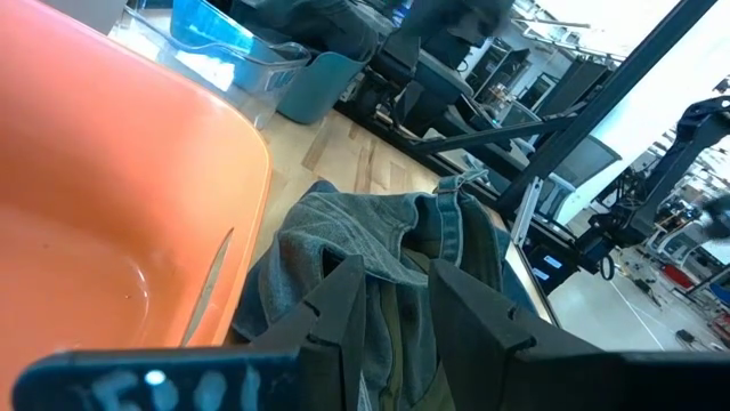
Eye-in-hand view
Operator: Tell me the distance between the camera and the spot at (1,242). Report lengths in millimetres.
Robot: 196
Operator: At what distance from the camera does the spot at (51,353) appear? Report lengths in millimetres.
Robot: 172
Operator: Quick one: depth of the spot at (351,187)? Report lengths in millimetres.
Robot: 475
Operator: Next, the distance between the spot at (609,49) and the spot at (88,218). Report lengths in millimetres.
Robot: 4320
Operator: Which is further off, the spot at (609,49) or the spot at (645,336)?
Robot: spot at (609,49)
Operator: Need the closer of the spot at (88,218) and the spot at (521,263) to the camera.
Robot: spot at (88,218)
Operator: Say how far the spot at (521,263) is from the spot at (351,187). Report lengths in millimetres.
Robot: 330
